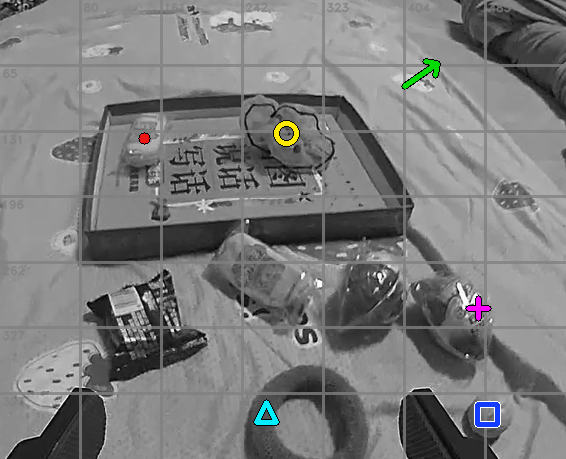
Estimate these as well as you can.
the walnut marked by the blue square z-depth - 264 mm
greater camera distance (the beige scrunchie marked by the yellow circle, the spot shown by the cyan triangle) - the beige scrunchie marked by the yellow circle
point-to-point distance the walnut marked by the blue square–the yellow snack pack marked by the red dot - 416 mm
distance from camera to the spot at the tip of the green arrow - 801 mm
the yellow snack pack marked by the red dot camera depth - 464 mm
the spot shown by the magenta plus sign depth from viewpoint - 301 mm
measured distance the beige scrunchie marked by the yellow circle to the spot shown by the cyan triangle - 304 mm
